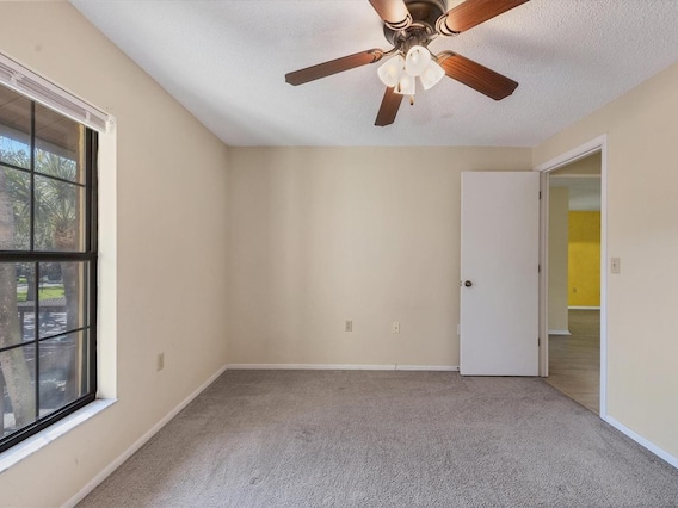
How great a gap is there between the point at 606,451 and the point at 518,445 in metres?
0.52

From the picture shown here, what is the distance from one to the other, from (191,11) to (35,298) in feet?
4.97

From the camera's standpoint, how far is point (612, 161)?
7.16 feet

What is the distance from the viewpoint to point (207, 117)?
2.60 metres

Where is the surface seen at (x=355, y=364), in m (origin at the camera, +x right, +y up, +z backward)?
(0.18, -1.18, -3.26)

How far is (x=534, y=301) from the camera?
10.00 ft

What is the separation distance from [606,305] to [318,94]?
102 inches

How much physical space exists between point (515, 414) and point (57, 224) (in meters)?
3.19

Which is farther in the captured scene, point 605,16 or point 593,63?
point 593,63

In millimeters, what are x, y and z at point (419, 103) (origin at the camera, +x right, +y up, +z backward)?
(601, 1121, -2256)

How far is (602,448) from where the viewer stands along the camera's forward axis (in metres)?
1.91

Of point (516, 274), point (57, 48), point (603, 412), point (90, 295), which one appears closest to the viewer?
point (57, 48)

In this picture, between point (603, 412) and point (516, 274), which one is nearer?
point (603, 412)

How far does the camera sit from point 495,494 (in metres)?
1.55

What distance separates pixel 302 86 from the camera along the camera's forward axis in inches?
80.9

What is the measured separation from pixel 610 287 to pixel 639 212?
21.9 inches

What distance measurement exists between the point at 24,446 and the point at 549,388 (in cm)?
363

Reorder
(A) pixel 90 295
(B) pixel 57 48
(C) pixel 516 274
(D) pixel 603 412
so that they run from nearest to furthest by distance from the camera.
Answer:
(B) pixel 57 48, (A) pixel 90 295, (D) pixel 603 412, (C) pixel 516 274

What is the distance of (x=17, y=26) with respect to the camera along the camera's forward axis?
1.24m

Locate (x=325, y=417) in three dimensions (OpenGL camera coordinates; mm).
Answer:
(-100, -1229, -2283)

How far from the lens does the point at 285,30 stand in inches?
60.4

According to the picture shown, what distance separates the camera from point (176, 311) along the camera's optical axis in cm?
234

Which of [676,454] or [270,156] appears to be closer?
[676,454]
